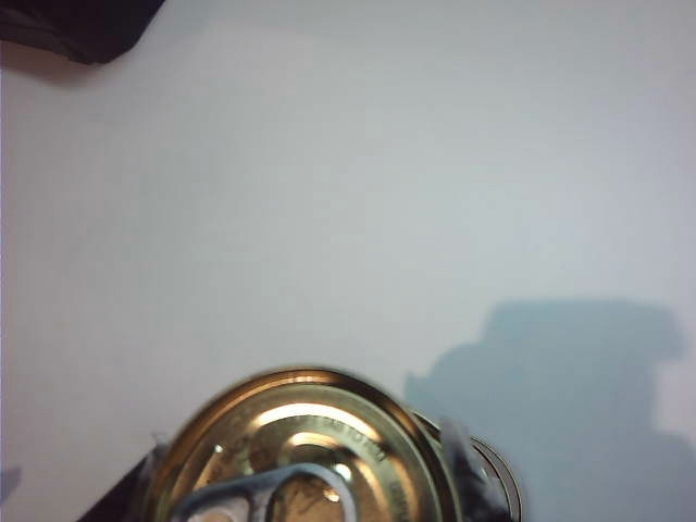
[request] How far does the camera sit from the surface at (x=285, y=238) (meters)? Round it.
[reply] Roughly 0.33 m.
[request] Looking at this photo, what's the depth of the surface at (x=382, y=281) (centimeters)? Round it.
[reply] Estimated at 29 cm.
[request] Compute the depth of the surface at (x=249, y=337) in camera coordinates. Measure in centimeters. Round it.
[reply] Estimated at 31 cm.
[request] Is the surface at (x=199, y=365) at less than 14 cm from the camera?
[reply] no
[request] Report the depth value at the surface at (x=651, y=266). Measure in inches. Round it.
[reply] Approximately 9 in.
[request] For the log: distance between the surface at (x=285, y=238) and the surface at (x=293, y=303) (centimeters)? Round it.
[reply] Somewhere around 5 cm.
